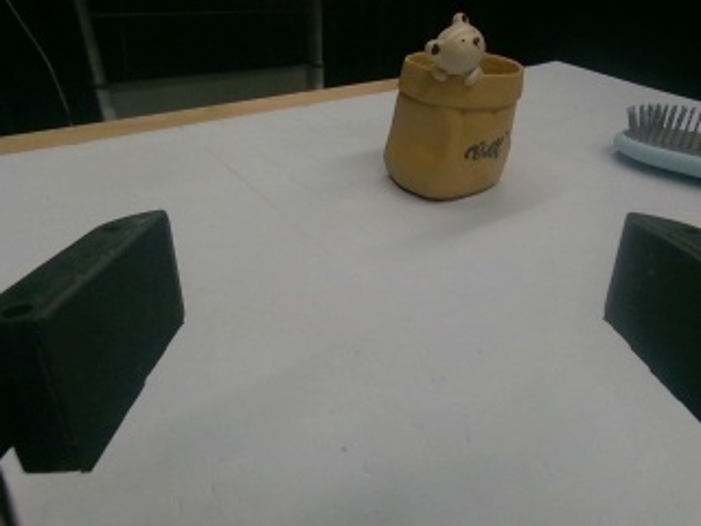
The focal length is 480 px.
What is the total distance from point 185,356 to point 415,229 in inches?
5.74

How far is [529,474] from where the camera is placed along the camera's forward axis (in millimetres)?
152

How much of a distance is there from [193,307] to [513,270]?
0.522 ft

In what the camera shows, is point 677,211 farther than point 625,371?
Yes

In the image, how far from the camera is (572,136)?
416 millimetres

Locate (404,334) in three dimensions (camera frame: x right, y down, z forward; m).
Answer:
(0.023, 0.031, 0.205)

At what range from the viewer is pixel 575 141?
1.331ft

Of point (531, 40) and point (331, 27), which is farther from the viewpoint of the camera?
point (331, 27)

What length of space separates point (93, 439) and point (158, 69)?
175.2 cm

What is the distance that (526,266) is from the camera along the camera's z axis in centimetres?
25.0

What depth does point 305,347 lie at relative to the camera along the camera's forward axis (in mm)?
197

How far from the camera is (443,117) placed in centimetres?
27.7

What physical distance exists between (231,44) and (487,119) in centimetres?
161.2

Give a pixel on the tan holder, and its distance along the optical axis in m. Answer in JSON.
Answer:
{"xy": [450, 130], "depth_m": 0.279}

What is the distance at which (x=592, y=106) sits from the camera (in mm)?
495

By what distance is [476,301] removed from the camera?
0.225 meters

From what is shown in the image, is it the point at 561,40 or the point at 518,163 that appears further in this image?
the point at 561,40

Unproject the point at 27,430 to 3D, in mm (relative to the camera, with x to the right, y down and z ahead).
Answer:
(-42, 22, 63)
